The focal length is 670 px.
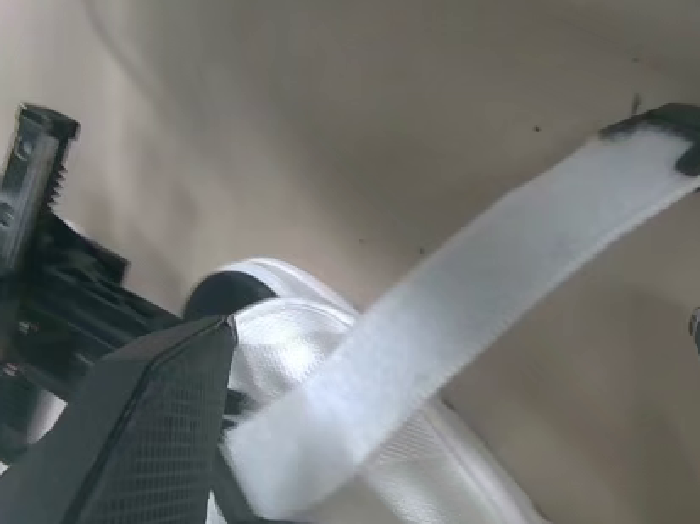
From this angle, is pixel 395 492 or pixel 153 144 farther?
pixel 153 144

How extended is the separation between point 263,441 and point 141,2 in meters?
0.26

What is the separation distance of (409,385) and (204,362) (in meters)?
0.04

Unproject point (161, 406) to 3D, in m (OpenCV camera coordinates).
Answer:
(-0.021, 0.016, 0.075)

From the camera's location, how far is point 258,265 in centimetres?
21.6

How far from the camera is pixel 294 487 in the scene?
116mm

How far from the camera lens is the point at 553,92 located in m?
0.14

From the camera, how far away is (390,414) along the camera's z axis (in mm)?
110

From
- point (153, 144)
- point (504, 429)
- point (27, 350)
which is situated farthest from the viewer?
point (153, 144)

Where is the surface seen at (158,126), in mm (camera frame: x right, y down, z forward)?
(-82, -59, 304)

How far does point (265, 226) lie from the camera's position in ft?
0.77

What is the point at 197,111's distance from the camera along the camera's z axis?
27.5 centimetres

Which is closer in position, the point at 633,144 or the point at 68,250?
the point at 633,144

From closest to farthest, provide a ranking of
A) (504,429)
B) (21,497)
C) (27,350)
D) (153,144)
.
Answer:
(21,497) → (504,429) → (27,350) → (153,144)

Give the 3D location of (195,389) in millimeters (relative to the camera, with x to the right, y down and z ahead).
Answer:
(-19, 16, 86)

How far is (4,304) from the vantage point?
0.19 metres

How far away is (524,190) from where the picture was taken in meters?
0.11

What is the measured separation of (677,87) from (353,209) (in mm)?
98

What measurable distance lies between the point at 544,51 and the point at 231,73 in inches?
5.49

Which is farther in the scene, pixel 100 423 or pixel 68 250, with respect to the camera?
pixel 68 250

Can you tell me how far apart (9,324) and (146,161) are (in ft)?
0.46

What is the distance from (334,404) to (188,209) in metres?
0.18

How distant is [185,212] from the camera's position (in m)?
0.28
